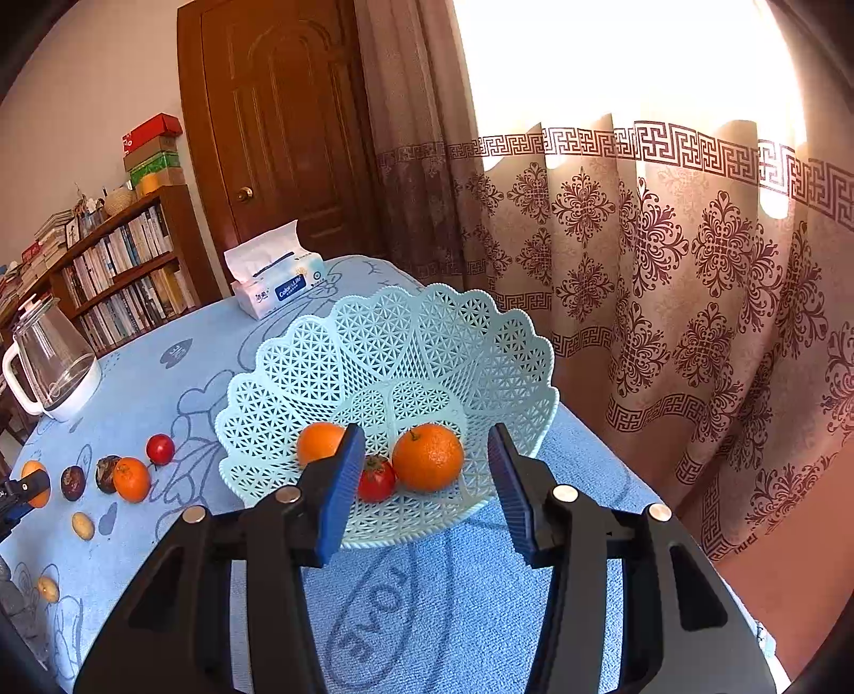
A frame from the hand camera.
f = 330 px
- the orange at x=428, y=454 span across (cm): 3.9
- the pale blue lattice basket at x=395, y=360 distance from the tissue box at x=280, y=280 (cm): 24.8
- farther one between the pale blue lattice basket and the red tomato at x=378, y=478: pale blue lattice basket
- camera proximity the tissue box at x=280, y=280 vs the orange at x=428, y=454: orange
